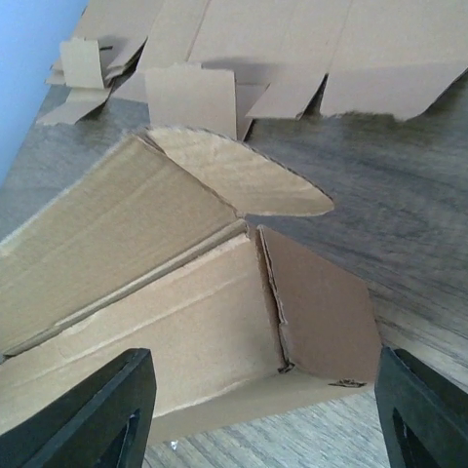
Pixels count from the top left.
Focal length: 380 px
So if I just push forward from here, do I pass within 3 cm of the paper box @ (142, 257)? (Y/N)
N
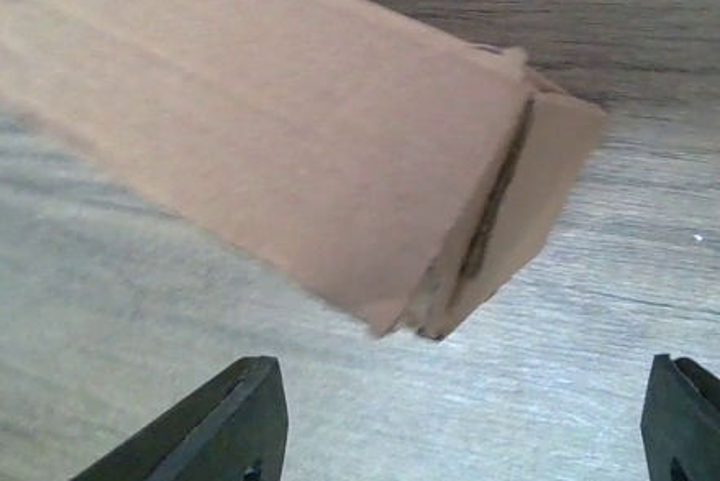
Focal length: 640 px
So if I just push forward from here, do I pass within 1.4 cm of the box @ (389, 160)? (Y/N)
N
